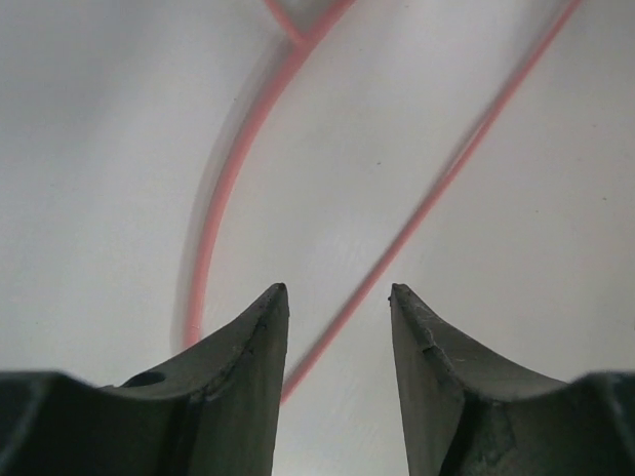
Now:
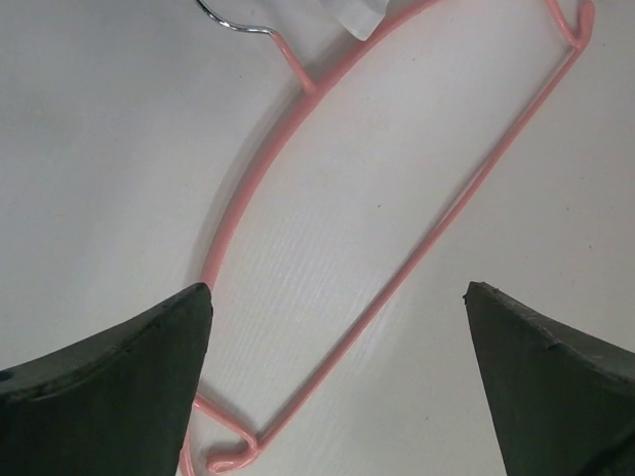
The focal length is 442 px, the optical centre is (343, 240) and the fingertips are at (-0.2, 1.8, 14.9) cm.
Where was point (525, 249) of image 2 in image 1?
[535, 203]
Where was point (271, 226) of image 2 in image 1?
[268, 186]
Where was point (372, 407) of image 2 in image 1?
[384, 367]
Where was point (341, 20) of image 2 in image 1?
out of view
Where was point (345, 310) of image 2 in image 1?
[351, 269]
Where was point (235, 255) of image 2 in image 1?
[234, 218]
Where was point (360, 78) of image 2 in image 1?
[351, 28]
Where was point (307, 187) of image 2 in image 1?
[302, 145]
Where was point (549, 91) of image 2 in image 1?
[554, 34]
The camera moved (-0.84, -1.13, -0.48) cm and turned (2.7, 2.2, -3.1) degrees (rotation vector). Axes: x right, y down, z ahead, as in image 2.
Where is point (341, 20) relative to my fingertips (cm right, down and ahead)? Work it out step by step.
Match in image 1: out of view, so can't triangulate
Depth ≈ 20.8 cm
Right of the camera = (x − centre x) × depth / focal length = (341 − 343) × 20.8 / 442 = -0.1 cm
Down from the camera = (y − centre y) × depth / focal length = (20 − 240) × 20.8 / 442 = -10.4 cm
Offset = (right, down, depth) − fingertips = (-0.1, -10.4, 20.8) − (-0.2, 1.8, 14.9) = (0.1, -12.2, 5.9) cm
Between the fingers? no
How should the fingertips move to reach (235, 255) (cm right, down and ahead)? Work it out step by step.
Match in image 1: (234, 218)
Lens distortion: small
Without the rotation = (234, 218) rotated by (-2.7, -2.2, 3.1) degrees = (217, 232)
Shift in y = 232 − 255 = -23 px
Pixels from centre = 232 − 240 = -8 px
Depth = (focal length × move down − pixels from centre × move ahead) / shift = (442 × (-1.13) − (-8) × (-0.48)) / (-23) = (-499.46 − 3.84) / (-23) = -503.3 / (-23) = 21.9 cm
Right of the camera = (x − centre x) × depth / focal length = (235 − 343) × 21.9 / 442 = -5.4 cm
Down from the camera = (y − centre y) × depth / focal length = (255 − 240) × 21.9 / 442 = 0.7 cm
Offset = (right, down, depth) − fingertips = (-5.4, 0.7, 21.9) − (-0.2, 1.8, 14.9) = (-5.2, -1.1, 7.0) cm
Between the fingers? no
